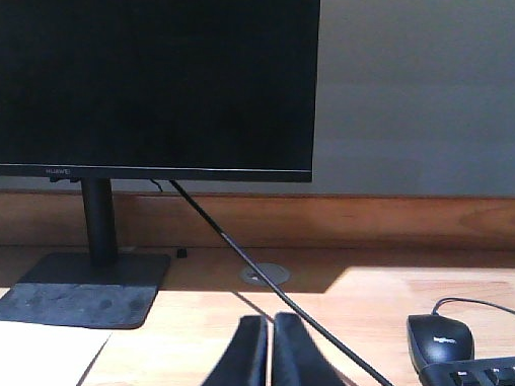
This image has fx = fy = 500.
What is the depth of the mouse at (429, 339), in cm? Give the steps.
Actual span ≈ 6.0 cm
Opposite edges: (408, 345), (468, 330)
Apparent span = √((468 - 408)² + (345 - 330)²) = 62 px
Depth = focal length × actual span / apparent span = 500 × 6.0 / 62 = 48.4 cm
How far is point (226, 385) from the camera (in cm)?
8.5
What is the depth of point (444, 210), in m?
0.745
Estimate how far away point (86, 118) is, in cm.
53.1
